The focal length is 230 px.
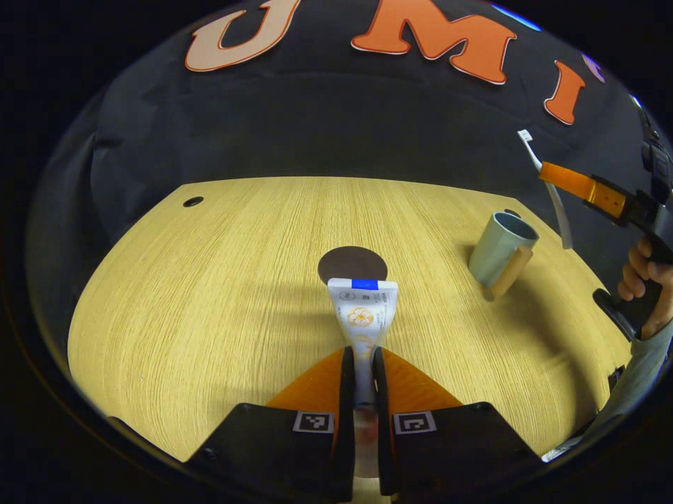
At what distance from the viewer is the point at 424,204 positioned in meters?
0.453

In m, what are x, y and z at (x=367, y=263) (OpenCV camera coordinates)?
(0.041, 0.017, 0.292)

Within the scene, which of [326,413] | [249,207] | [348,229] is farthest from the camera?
[249,207]

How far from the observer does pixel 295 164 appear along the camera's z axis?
534 mm

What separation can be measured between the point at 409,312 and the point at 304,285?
0.124 m

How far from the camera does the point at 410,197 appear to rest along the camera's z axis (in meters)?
0.481

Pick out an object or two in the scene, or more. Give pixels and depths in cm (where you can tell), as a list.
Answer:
- white toothbrush [552,189]
- wooden tabletop [194,315]: 21.5 cm
- toothpaste tube [362,315]: 13.8 cm
- grey-green cup [499,248]: 22.5 cm
- dark round coaster [351,264]: 29.0 cm

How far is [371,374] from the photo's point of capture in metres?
0.110

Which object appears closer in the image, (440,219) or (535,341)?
(535,341)

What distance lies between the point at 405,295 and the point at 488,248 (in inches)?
5.23

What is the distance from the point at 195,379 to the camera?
0.152 meters

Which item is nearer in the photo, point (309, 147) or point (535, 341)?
point (535, 341)

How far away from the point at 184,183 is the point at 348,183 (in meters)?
0.494

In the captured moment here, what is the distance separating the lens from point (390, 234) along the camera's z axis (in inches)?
13.80

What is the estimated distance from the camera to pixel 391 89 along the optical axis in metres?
0.363

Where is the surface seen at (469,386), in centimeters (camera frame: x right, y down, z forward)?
(12.1, 14.6, 14.8)

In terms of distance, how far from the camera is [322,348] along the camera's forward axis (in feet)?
0.634

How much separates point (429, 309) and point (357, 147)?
1.506 ft
